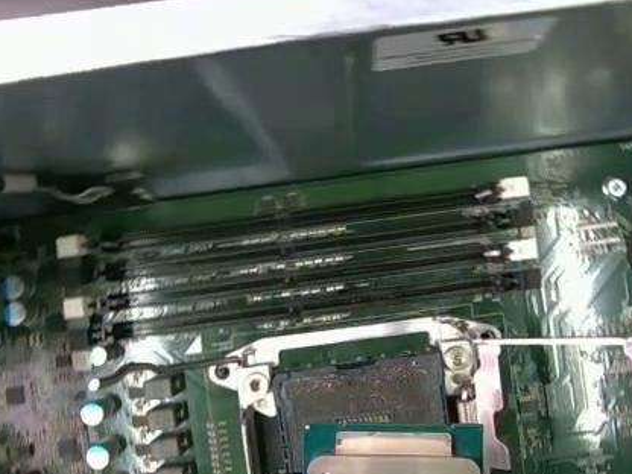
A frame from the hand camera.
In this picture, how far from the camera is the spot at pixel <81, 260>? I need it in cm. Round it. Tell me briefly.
The spot at pixel <81, 260> is at a depth of 20cm.

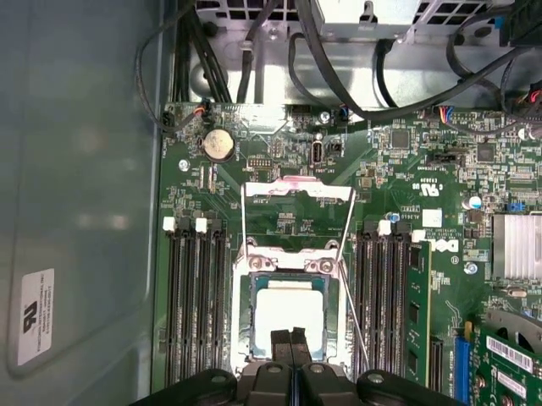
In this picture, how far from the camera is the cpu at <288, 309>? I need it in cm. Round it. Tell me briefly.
The cpu at <288, 309> is at a depth of 22cm.

